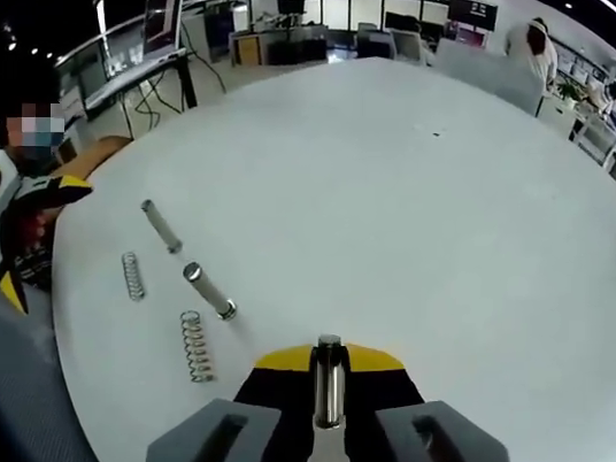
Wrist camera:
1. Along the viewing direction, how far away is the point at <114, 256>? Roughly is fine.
Approx. 21 cm
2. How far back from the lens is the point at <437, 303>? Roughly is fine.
Approx. 16 cm
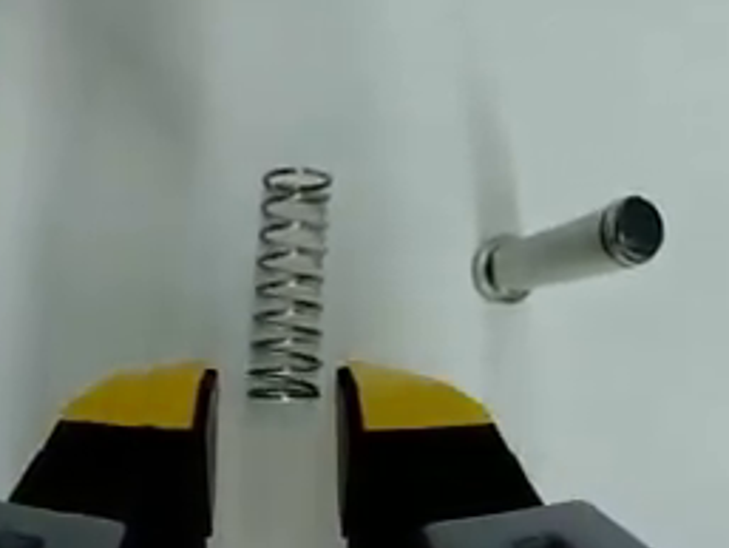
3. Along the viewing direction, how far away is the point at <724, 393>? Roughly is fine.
Approx. 16 cm
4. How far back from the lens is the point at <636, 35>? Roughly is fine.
Approx. 17 cm
